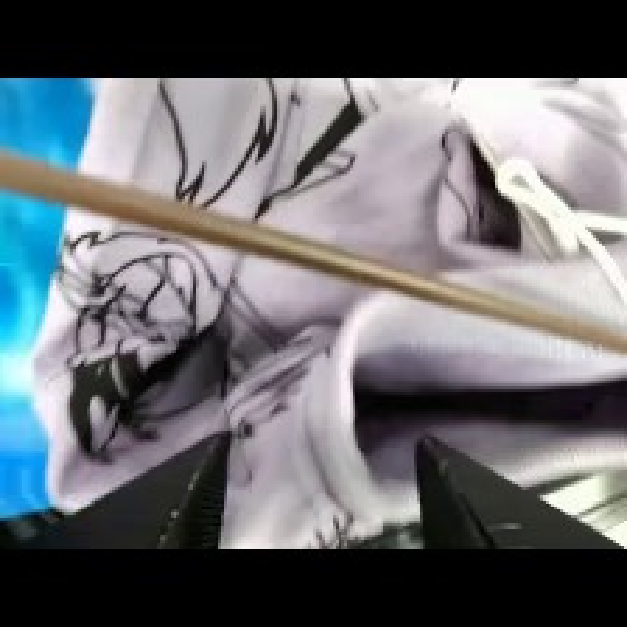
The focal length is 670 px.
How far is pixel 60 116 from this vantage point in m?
0.279

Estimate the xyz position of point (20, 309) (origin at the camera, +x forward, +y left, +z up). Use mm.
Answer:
(275, 111, 6)

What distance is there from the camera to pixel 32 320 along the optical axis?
0.278 meters

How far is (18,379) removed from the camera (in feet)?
0.917

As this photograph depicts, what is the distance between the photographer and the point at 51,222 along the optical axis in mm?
278

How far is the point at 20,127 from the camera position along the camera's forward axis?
271 mm

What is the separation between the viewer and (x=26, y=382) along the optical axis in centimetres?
28.1

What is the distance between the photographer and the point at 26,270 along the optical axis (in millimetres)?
274

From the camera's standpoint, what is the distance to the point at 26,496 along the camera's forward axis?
291mm

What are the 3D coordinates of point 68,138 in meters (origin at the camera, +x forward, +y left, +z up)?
(0.282, 0.094, 0.078)

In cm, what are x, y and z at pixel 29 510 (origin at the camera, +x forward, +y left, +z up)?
(29.2, 11.4, -8.1)

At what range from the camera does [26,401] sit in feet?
0.932
